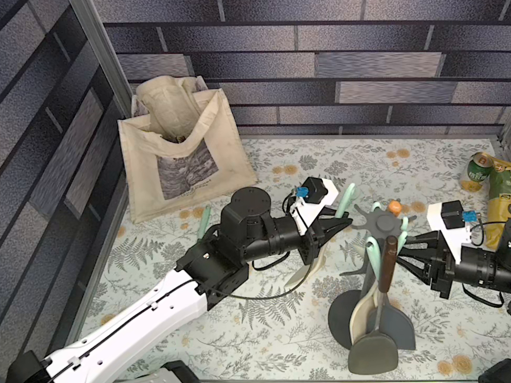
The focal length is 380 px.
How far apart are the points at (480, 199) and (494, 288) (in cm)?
57.4
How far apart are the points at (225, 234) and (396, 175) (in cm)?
71.4
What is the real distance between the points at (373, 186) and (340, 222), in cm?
50.4
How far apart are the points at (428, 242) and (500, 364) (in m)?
0.304
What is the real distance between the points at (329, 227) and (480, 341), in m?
0.504
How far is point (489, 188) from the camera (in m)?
1.048
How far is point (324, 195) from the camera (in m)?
0.565
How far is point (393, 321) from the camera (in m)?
0.688
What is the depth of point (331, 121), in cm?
123.5
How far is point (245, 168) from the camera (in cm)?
108.4
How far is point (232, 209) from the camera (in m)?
0.522
